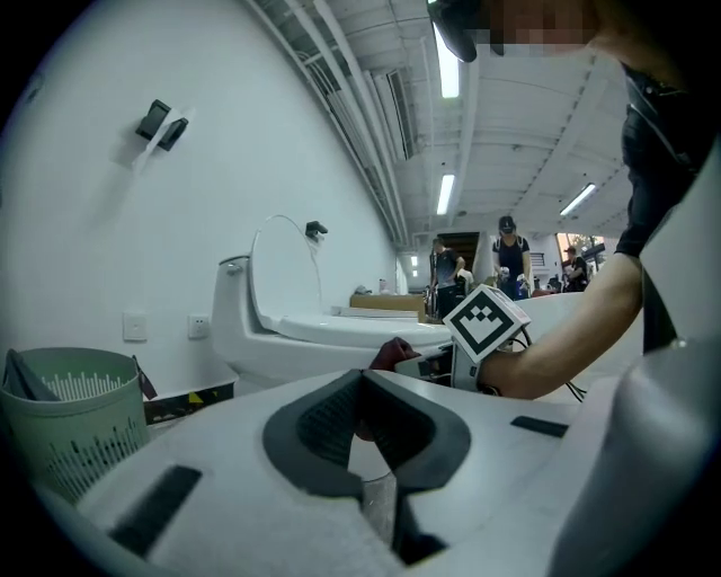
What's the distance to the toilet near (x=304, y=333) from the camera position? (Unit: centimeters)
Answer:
34 centimeters
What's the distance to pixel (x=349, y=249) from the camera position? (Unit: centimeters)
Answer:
201 centimeters
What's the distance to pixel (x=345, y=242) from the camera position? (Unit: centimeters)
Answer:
188 centimeters
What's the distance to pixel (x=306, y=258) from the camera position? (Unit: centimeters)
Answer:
72 centimeters
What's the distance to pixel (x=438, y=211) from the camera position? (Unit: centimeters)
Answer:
326 centimeters
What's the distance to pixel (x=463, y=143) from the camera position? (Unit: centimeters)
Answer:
175 centimeters
